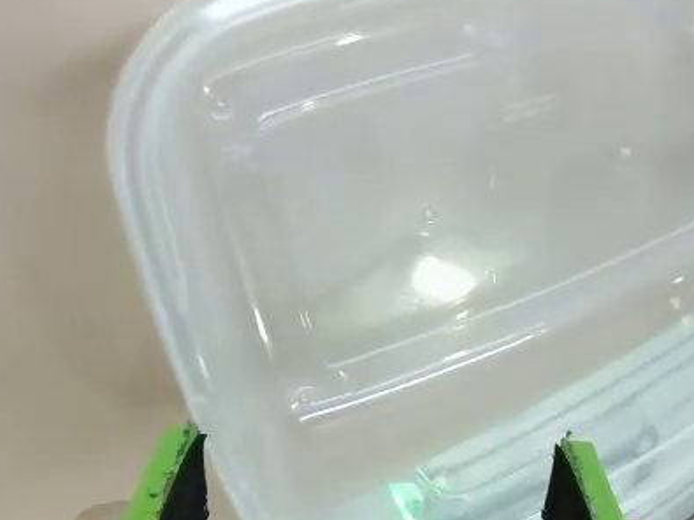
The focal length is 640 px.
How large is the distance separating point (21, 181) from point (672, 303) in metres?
0.343

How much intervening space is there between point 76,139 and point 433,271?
0.159m

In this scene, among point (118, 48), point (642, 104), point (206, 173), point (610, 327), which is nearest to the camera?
point (118, 48)

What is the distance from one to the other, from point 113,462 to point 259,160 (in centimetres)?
14.8

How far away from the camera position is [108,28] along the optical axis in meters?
0.203

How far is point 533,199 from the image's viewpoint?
28.6 centimetres

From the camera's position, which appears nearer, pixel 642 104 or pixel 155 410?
pixel 155 410

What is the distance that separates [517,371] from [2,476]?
25.7cm

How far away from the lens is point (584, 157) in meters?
0.288

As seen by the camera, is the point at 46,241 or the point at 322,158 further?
the point at 322,158

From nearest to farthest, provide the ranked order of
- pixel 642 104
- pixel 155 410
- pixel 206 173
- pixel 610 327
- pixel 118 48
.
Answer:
pixel 118 48
pixel 206 173
pixel 155 410
pixel 642 104
pixel 610 327

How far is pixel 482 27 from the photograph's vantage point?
24.8 cm

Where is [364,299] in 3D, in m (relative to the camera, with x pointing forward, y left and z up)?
(0.274, -0.008, -0.017)

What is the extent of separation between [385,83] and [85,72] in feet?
0.373

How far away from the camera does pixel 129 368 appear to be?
0.819 feet

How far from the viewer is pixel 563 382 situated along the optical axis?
33.4cm

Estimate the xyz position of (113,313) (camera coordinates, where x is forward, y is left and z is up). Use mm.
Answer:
(240, 92, -21)

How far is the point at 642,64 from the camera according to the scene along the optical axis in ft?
0.921

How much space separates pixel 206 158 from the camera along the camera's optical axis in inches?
9.11

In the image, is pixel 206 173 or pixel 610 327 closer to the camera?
pixel 206 173

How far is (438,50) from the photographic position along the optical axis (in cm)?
24.6

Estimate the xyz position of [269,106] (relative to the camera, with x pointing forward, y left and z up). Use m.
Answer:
(0.233, 0.029, 0.058)

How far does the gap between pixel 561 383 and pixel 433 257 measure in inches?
4.70
